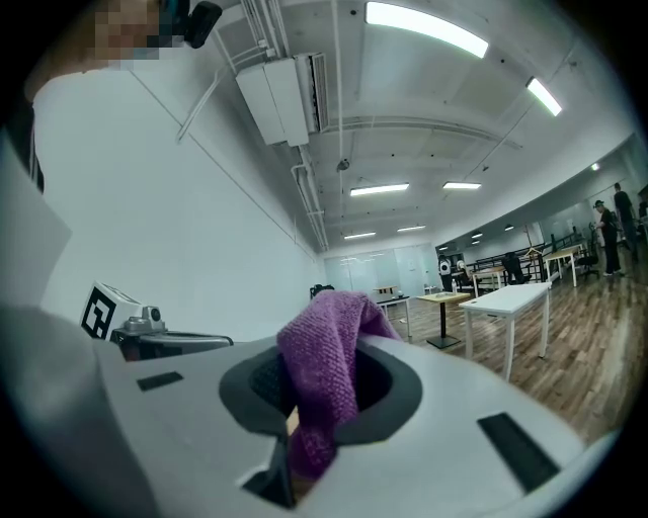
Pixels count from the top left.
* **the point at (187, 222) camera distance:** 69.9 cm
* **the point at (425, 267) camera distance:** 505.1 cm
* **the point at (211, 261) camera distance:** 87.6 cm
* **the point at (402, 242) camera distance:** 530.4 cm
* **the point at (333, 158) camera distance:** 281.9 cm
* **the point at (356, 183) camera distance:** 379.9 cm
